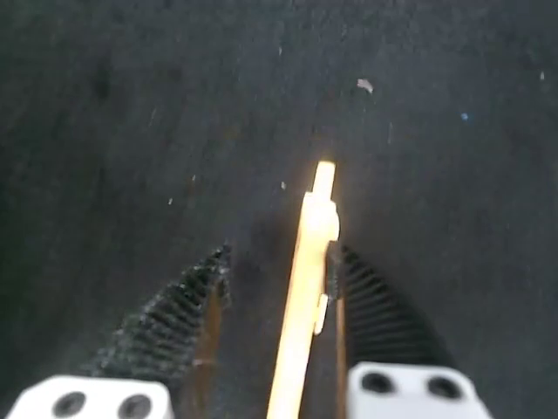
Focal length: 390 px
Operator: For this image, determine the depth of the yellow pen at (308, 253). Answer in millimeters.
Robot: 133
Operator: What's the distance from my viewpoint to the surface at (403, 360) in millimeters?
Robot: 86
Operator: How long would a straight line from the surface at (268, 117) to the yellow pen at (308, 253) be in millimeters?
Robot: 47
Operator: Distance of the surface at (403, 360) relative to the surface at (184, 158) in millimeters?
Robot: 87
